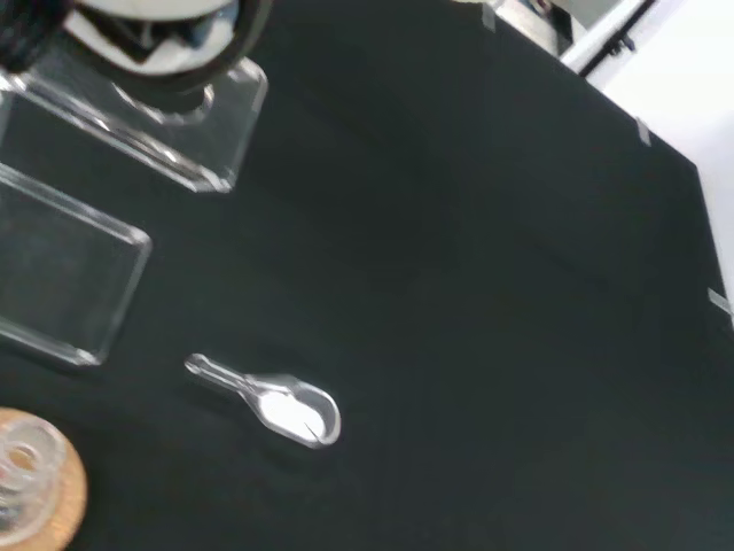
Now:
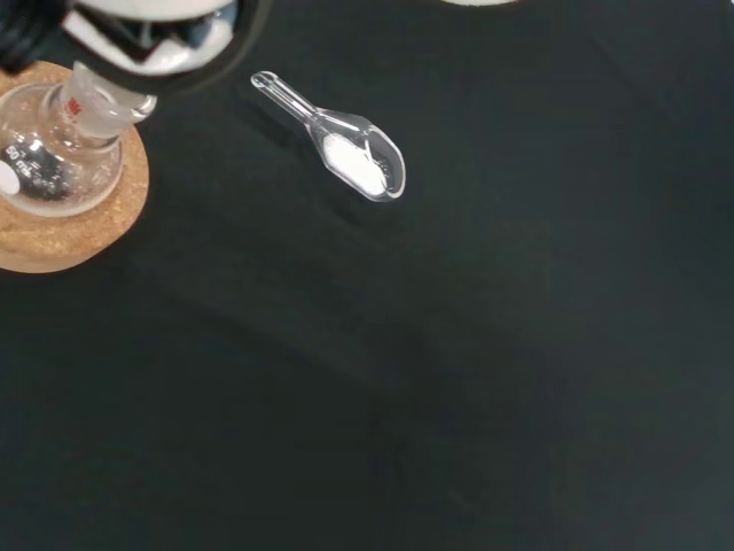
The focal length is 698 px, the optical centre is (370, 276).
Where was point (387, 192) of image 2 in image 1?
[322, 438]
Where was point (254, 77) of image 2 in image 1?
[187, 362]
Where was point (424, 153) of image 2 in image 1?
[361, 385]
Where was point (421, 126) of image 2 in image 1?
[356, 362]
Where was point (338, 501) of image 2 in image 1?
out of view
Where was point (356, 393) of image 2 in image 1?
out of view
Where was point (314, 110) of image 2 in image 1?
[245, 379]
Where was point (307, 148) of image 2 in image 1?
[244, 411]
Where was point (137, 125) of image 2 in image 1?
[83, 432]
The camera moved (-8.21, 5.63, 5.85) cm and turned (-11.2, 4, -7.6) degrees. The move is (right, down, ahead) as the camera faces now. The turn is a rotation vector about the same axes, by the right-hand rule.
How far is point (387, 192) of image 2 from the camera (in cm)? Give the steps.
Same point in image 1: (322, 438)
Lens distortion: small
Corrected for the turn = (322, 438) rotated by (11.2, -4, 7.6) degrees = (263, 289)
Shift in x = 263 - 387 = -124 px
Pixels from centre = 263 - 370 = -107 px
Depth = (focal length * move right - pixels from centre * move ahead) / shift = (698 * (-8.21) - (-107) * 5.85) / (-124) = (-5730.58 - (-625.95)) / (-124) = -5104.63 / (-124) = 41.2 cm
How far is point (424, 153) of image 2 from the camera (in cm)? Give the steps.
Same point in image 1: (361, 385)
Lens distortion: small
Corrected for the turn = (361, 385) rotated by (11.2, -4, 7.6) degrees = (307, 243)
Shift in x = 307 - 424 = -117 px
Pixels from centre = 307 - 370 = -63 px
Depth = (focal length * move right - pixels from centre * move ahead) / shift = (698 * (-8.21) - (-63) * 5.85) / (-117) = (-5730.58 - (-368.55)) / (-117) = -5362.03 / (-117) = 45.8 cm
